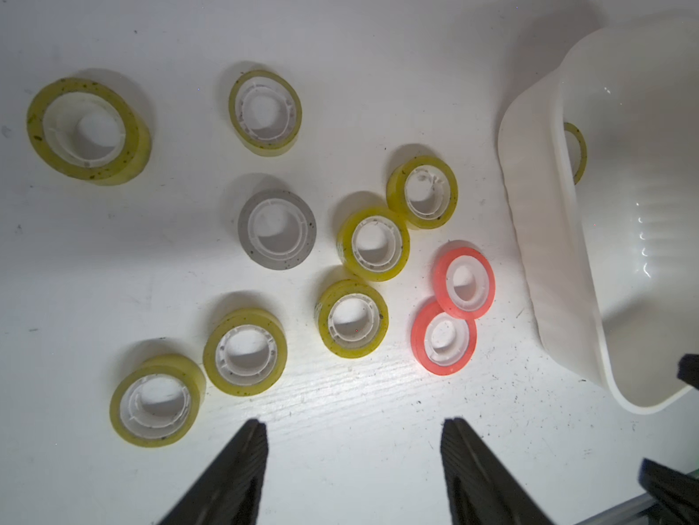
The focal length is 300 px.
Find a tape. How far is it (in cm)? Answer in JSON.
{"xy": [76, 98], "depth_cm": 15.5}
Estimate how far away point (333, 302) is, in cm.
19.5
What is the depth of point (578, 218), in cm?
18.2
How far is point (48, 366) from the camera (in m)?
0.17
